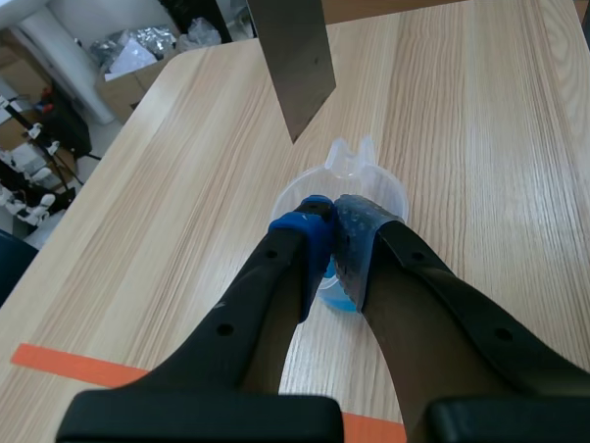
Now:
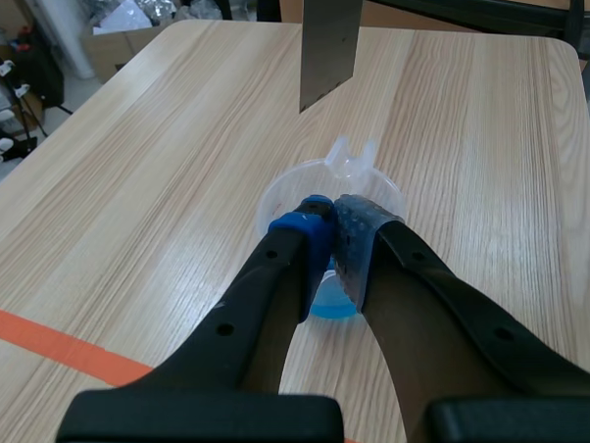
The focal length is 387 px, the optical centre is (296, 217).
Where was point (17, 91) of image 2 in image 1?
[49, 149]
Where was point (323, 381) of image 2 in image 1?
[362, 372]
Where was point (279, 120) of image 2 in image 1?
[284, 130]
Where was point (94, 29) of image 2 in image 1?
[106, 76]
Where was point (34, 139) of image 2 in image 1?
[72, 190]
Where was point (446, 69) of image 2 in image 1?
[437, 44]
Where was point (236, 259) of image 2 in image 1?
hidden
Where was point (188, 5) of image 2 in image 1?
[186, 32]
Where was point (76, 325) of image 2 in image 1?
[134, 356]
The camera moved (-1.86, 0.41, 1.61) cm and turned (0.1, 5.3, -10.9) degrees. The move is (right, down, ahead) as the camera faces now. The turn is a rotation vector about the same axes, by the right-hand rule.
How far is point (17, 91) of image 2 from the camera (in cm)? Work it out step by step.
Same point in image 1: (49, 149)
Lens distortion: small
Without the rotation = (49, 149) rotated by (-0.1, -5.3, 10.9) degrees = (15, 93)
Disparity in x = 15 - 17 = -2 px, too small to triangulate
Depth by eye ~ 146.2 cm
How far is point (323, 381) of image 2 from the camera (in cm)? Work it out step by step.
Same point in image 1: (362, 372)
Lens distortion: small
Without the rotation = (362, 372) rotated by (-0.1, -5.3, 10.9) degrees = (296, 378)
Disparity in x = 296 - 323 = -27 px
Pixels from centre = 296 - 296 = 0 px
Depth = (focal length * move right - pixels from centre * move ahead) / disparity = (387 * (-1.86) - 0 * 1.61) / (-27) = (-719.82 - 0) / (-27) = -719.82 / (-27) = 26.7 cm
